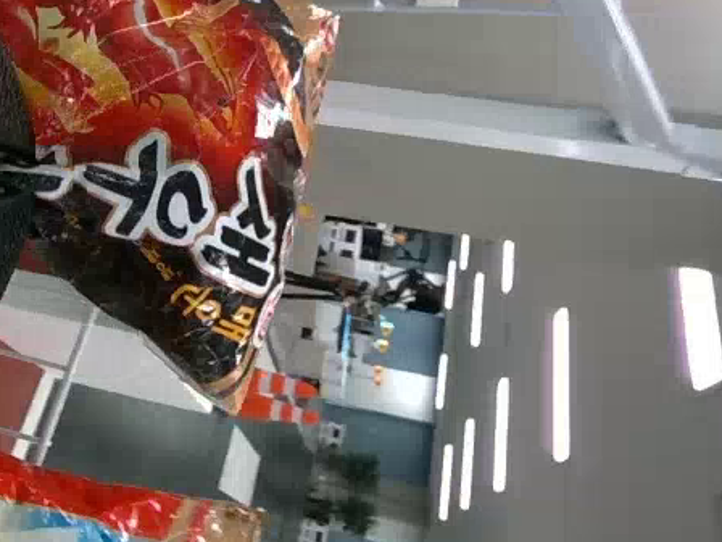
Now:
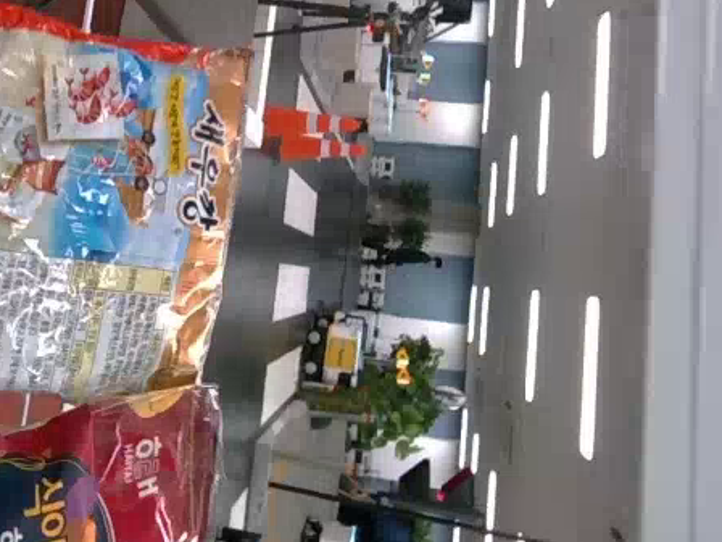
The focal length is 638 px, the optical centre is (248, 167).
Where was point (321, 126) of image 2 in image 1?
[275, 387]
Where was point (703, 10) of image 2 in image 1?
out of view
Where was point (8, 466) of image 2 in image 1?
out of view
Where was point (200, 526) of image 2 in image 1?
out of view
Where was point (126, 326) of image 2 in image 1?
out of view
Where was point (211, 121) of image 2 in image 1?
out of view
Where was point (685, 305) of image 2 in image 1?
out of view
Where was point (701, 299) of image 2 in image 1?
out of view
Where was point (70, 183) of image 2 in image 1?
out of view
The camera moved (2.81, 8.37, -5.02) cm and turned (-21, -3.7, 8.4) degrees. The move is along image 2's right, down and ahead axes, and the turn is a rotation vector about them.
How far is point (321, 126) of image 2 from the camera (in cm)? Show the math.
Match in image 1: (275, 387)
Lens distortion: small
Corrected for the turn = (275, 387) rotated by (21, 3.7, -8.4) degrees = (328, 137)
Disparity in y = 137 - 126 = 11 px
Pixels from centre = 137 - 167 = -30 px
Depth = (focal length · move down - pixels from centre · move ahead) / disparity = (638 · 8.37 - (-30) · (-5.02)) / 11 = (5340.06 - 150.6) / 11 = 5189.46 / 11 = 471.8 cm
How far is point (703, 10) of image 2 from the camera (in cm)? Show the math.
Match in image 1: out of view, so can't triangulate
Depth by eye ≈ 23.6 cm
